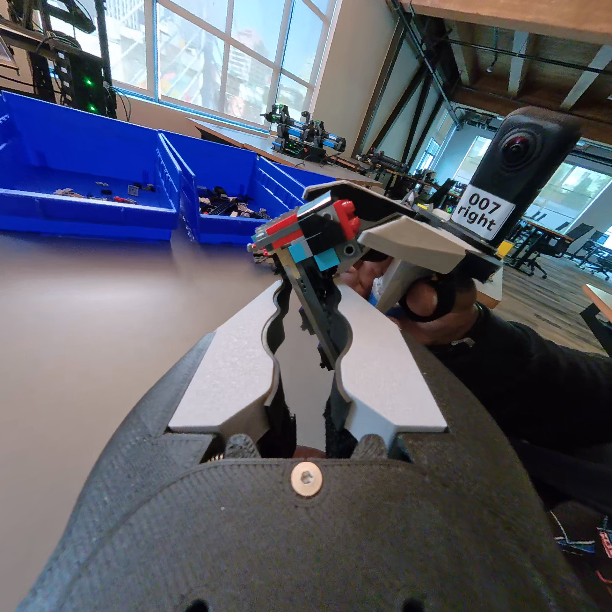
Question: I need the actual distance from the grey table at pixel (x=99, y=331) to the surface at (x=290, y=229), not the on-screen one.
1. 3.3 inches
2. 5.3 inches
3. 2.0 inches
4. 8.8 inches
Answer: 4.

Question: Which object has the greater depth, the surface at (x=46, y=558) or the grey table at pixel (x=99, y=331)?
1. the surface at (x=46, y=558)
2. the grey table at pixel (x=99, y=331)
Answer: 2.

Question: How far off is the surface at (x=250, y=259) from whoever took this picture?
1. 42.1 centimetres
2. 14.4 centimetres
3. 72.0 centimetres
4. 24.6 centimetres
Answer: 1.

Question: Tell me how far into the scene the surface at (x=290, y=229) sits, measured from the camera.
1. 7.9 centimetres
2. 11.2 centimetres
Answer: 2.

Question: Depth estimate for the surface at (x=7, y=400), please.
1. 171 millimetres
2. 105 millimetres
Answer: 1.

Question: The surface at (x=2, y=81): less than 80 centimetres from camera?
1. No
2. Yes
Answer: 1.

